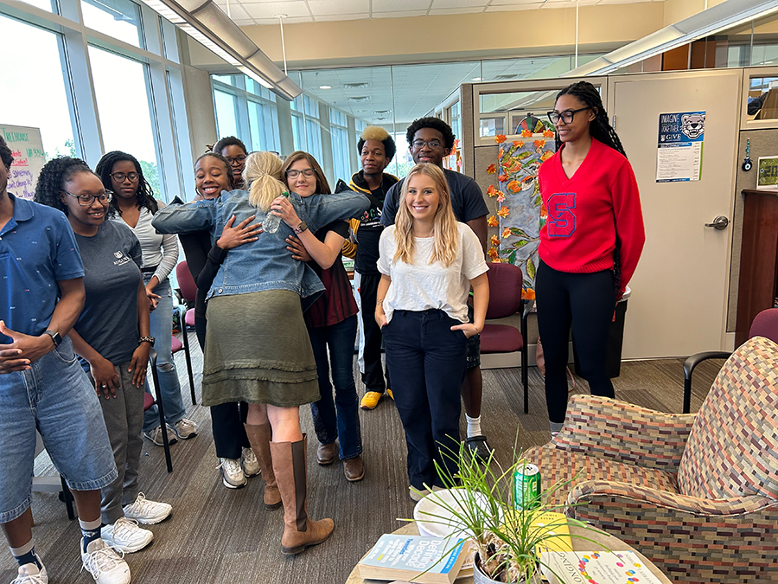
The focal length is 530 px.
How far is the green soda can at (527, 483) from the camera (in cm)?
126.2
